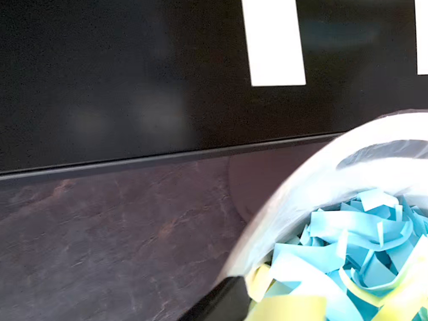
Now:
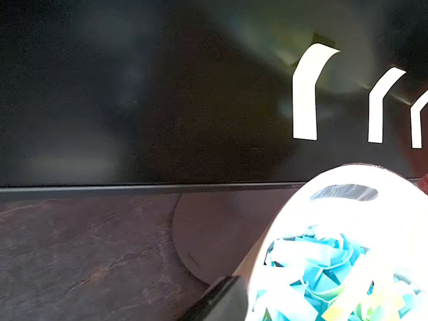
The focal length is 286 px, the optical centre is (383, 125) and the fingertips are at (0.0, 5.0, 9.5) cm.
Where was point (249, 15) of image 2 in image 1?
out of view
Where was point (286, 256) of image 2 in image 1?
[329, 230]
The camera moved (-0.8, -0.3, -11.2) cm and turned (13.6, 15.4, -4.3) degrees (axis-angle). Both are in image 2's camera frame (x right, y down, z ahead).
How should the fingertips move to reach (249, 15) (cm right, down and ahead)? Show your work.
In image 1: out of view, so can't triangulate
Depth by eye ≈ 15.9 cm
Right of the camera ≈ -7.5 cm
Down from the camera ≈ -5.7 cm
Offset = (right, down, depth) − fingertips = (-7.5, -5.7, 15.9) − (0.0, 5.0, 9.5) = (-7.5, -10.7, 6.4) cm
Between the fingers? no
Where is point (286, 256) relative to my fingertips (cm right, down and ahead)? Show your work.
In image 1: (329, 230)
Lens distortion: small
Without the rotation = (329, 230) rotated by (-13.6, -15.4, 4.3) degrees = (215, 325)
Shift in x = 215 − 286 = -71 px
Pixels from centre = 215 − 383 = -168 px
Depth = (focal length × move right − pixels from centre × move ahead) ÷ shift = (286 × (-0.8) − (-168) × (-11.2)) ÷ (-71) = (-228.8 − 1881.6) ÷ (-71) = -2110.4 ÷ (-71) = 29.7 cm
Right of the camera ≈ -10.1 cm
Down from the camera ≈ 12.7 cm
Offset = (right, down, depth) − fingertips = (-10.1, 12.7, 29.7) − (0.0, 5.0, 9.5) = (-10.1, 7.7, 20.2) cm
Between the fingers? no
